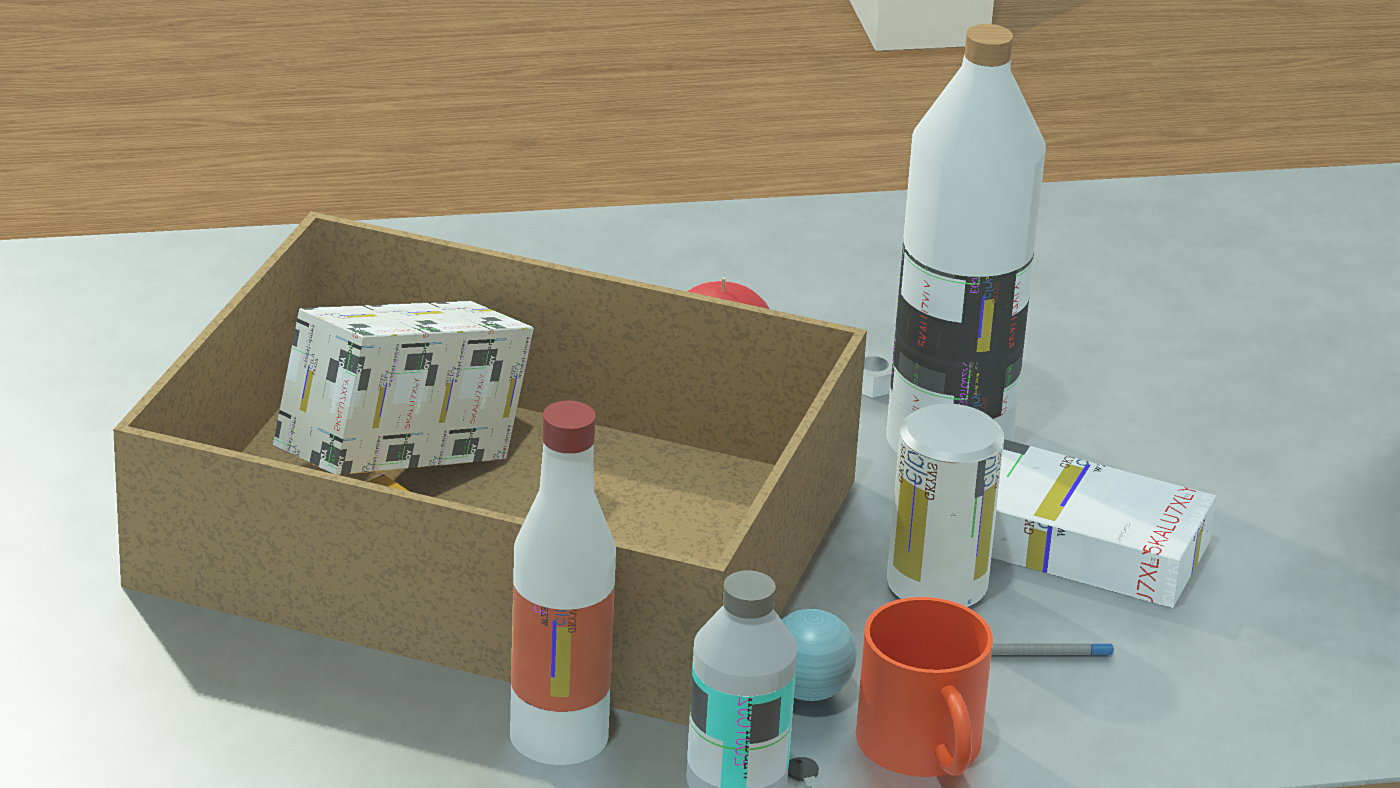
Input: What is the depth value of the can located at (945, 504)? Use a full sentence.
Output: From the viewpoint of this photo, the can located at (945, 504) is 2.26 m away.
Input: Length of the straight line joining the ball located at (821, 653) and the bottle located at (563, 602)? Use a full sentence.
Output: Between the ball located at (821, 653) and the bottle located at (563, 602), the distance is 0.18 m.
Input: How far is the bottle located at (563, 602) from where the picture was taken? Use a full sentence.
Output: The camera depth at the bottle located at (563, 602) is 2.09 m.
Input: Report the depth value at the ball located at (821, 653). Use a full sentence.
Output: The z-distance from the camera to the ball located at (821, 653) is 2.18 m.
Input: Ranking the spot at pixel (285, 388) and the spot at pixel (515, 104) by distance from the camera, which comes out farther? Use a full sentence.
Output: Between the spot at pixel (285, 388) and the spot at pixel (515, 104), the one lying at greater depth is the spot at pixel (515, 104).
